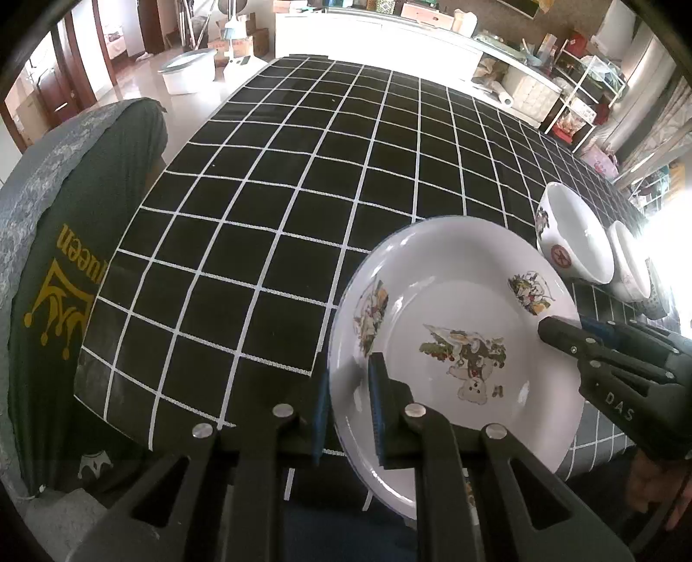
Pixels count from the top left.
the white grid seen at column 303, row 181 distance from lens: 217 mm
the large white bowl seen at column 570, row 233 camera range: 221 mm
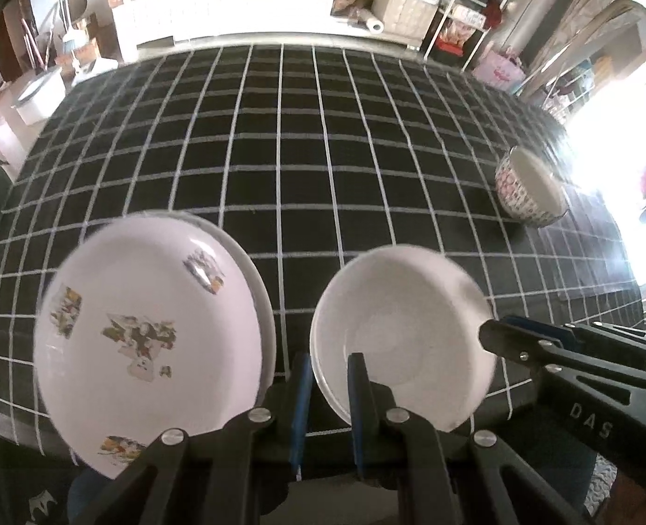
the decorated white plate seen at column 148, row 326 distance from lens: 169 mm
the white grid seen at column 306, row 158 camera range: 271 mm
